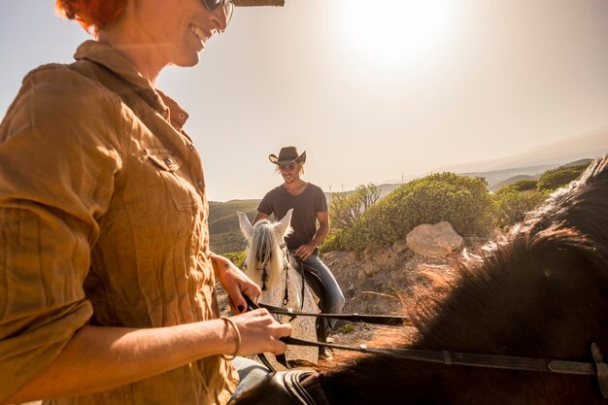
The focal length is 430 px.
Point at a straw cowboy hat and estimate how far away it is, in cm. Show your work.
Location: (287, 156)
Opposite edges: (268, 158), (305, 154)
Size in the image = sqrt((305 - 268)^2 + (158 - 154)^2) = 37 px
Physical size: about 33.2 cm
Distance = focal length * physical size / size in the image = 430 * 33.2 / 37 = 385.8 cm
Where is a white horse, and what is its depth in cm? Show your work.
Location: (280, 280)
Opposite edges: (243, 214), (311, 361)
Size in the image = sqrt((311 - 243)^2 + (361 - 214)^2) = 162 px
Physical size: about 105.1 cm
Distance = focal length * physical size / size in the image = 430 * 105.1 / 162 = 279.0 cm
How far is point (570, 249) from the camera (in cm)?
123.8
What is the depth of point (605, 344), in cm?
120.4
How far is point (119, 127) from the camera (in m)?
1.103
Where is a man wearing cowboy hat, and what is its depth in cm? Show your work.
Location: (302, 220)
Opposite edges: (281, 149), (335, 321)
Size in the image = sqrt((335 - 281)^2 + (321 - 149)^2) = 180 px
Physical size: about 156.0 cm
Distance = focal length * physical size / size in the image = 430 * 156.0 / 180 = 372.7 cm
